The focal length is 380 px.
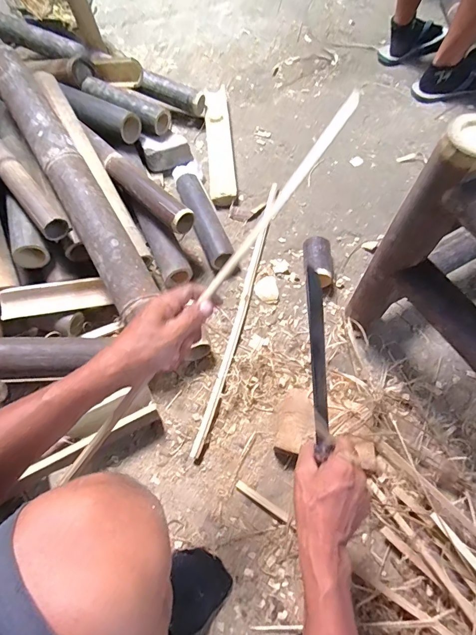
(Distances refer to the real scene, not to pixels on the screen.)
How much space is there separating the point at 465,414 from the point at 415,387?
9.7 centimetres

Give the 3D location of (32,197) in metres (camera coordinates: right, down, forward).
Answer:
(-0.399, -0.233, 0.731)

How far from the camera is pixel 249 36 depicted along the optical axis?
128.1cm

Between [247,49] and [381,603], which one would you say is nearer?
[381,603]

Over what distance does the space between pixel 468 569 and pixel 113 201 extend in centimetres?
89.2

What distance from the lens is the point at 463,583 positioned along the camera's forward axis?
583mm

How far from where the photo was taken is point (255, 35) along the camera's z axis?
1.280 m

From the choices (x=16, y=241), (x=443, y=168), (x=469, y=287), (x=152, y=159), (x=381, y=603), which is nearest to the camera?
(x=443, y=168)

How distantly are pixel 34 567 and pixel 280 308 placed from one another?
0.675 metres

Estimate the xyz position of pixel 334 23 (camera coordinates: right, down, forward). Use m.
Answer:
(0.333, -1.021, 1.309)

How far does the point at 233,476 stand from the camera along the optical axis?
26.32 inches

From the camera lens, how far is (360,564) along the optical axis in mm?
602

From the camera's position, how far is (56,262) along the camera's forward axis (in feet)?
2.573

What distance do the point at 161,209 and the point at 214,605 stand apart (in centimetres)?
69.5

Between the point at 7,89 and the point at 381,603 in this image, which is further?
the point at 7,89

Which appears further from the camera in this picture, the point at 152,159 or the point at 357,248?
the point at 152,159

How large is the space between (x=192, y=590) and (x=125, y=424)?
0.271m

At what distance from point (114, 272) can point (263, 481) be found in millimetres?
455

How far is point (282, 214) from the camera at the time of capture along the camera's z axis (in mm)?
930

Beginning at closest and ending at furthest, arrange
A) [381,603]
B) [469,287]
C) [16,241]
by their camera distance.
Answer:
[381,603], [16,241], [469,287]

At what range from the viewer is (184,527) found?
0.627m

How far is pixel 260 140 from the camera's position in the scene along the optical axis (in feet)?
3.462

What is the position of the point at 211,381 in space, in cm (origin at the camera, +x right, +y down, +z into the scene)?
(-5.3, 12.6, 74.4)
